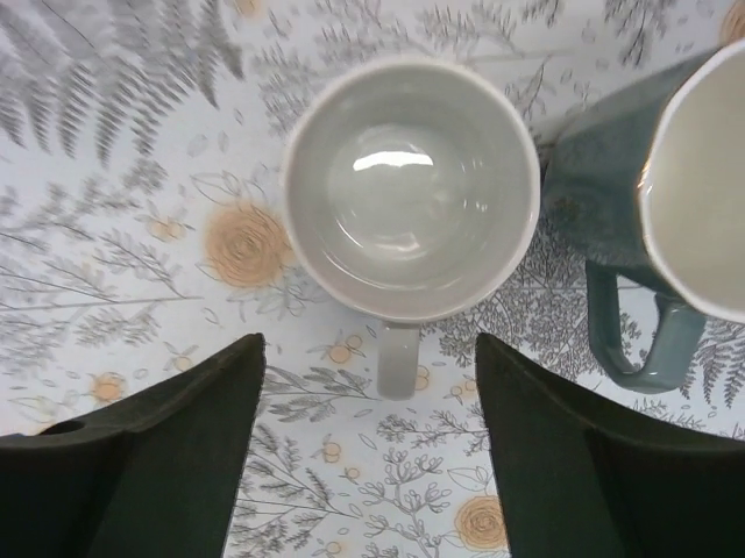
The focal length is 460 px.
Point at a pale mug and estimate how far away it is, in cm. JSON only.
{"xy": [410, 187], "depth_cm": 23.8}
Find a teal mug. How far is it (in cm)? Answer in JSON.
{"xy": [699, 174], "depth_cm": 19.0}
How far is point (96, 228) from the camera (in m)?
0.243
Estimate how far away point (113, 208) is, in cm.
24.0
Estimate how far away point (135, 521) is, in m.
0.071
